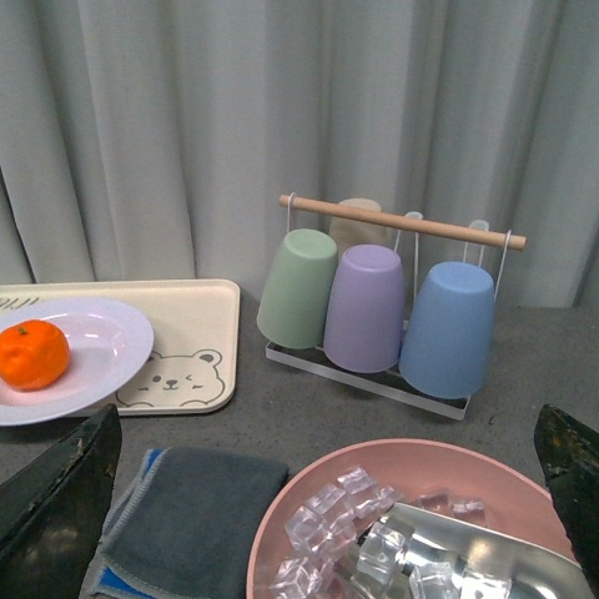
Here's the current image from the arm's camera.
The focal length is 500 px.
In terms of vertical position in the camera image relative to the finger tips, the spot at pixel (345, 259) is further up.
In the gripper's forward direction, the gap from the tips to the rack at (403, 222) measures 15.1 inches.
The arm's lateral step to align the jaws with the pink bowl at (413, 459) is 3.2 inches to the right.
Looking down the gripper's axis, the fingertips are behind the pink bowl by 6.0 inches.
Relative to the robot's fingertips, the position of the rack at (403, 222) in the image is higher.
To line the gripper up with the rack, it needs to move 4.5 inches to the right.
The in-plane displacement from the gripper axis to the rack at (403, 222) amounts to 4.5 inches to the right and 4.0 inches down.
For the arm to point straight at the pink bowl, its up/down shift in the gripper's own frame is 7.0 inches down.
